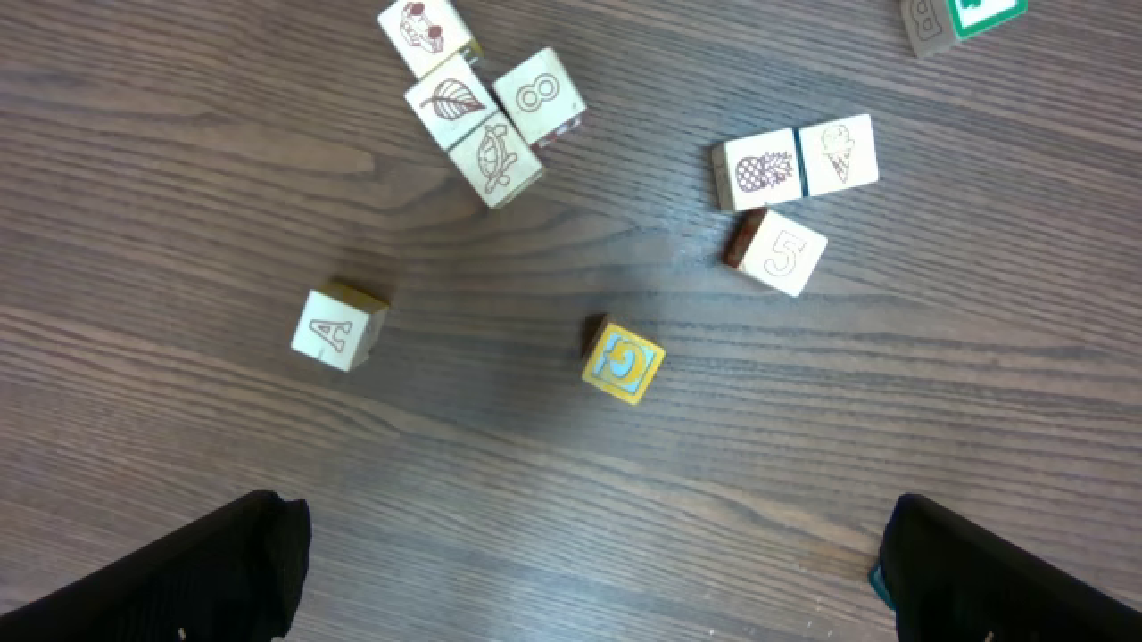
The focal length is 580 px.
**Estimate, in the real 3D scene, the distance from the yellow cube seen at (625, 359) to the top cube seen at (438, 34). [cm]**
Around 16.1 cm.

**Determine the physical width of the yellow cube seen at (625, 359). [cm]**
About 3.0 cm.

